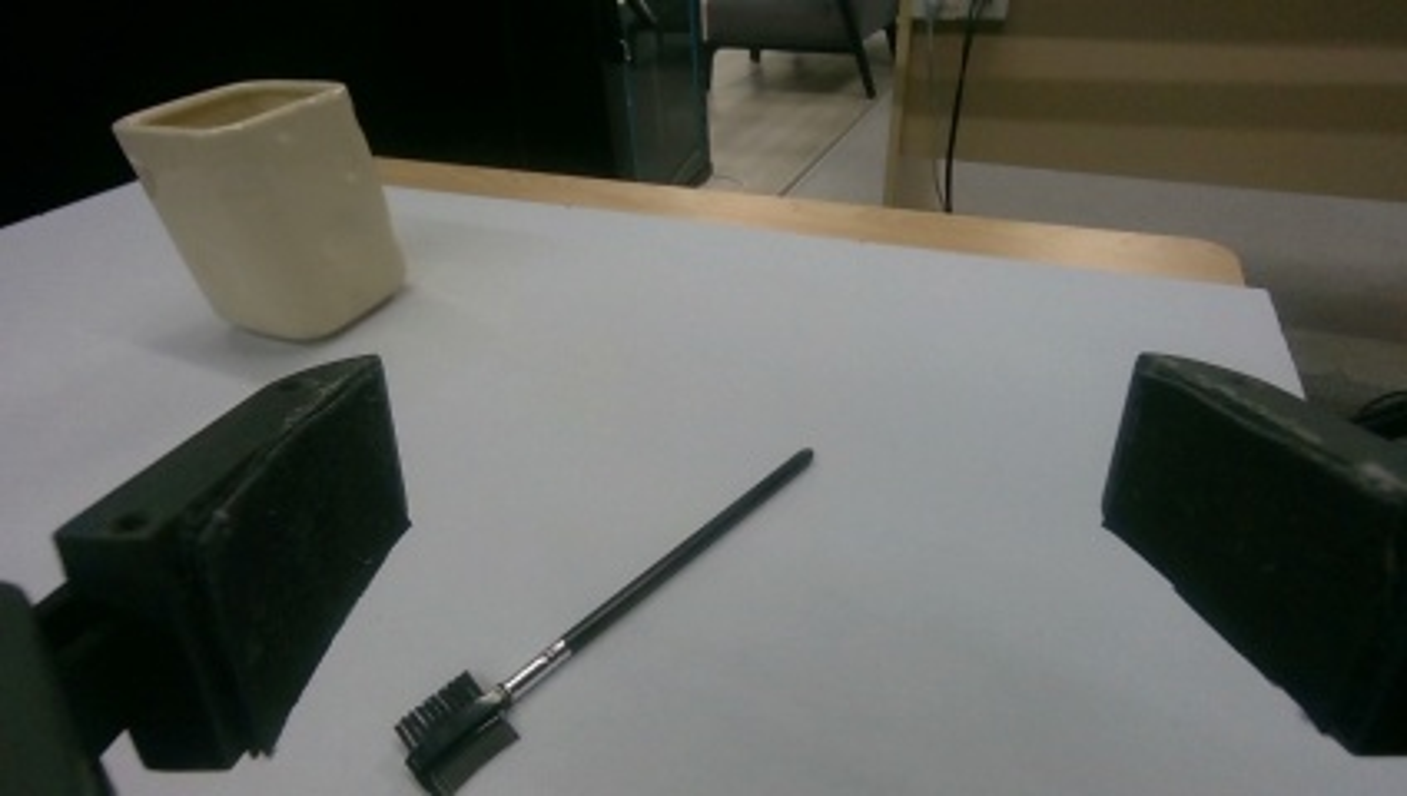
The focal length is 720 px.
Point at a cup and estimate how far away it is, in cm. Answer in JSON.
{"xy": [267, 207], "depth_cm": 32.0}
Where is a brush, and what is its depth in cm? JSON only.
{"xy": [612, 611], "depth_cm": 22.0}
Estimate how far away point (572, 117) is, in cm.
158.5
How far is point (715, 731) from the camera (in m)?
0.190
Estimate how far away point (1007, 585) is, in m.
0.220
